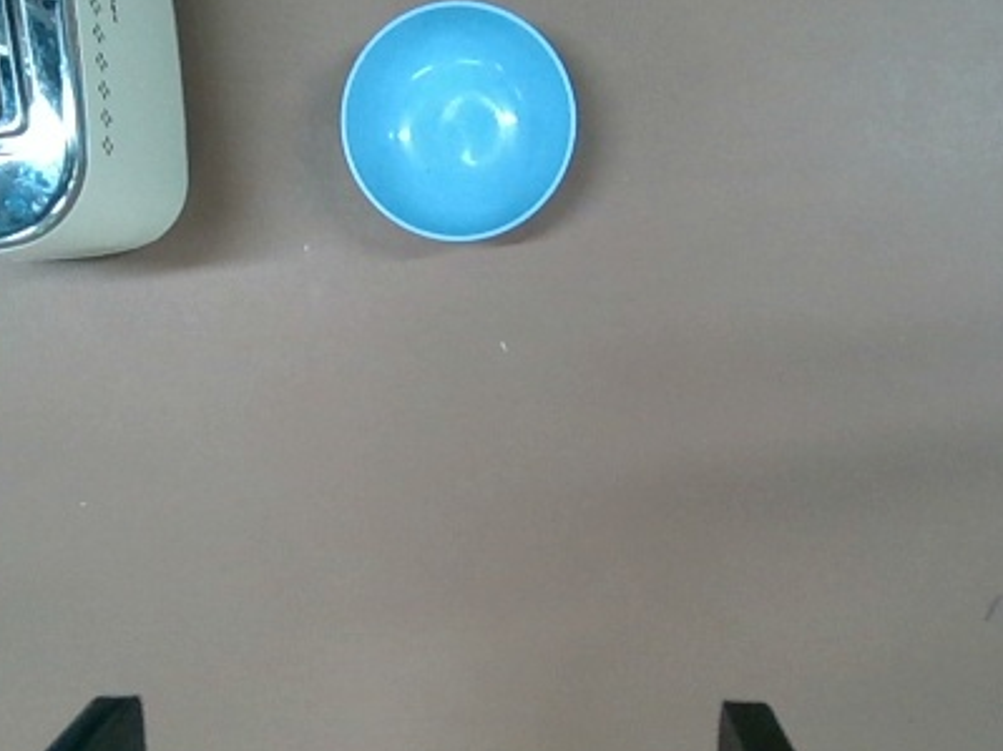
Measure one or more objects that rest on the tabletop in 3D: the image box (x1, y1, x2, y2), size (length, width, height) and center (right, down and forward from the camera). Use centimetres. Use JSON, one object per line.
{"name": "blue bowl", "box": [342, 0, 576, 241], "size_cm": [13.3, 13.1, 3.9], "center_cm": [-2.5, -14.9, 58.4]}

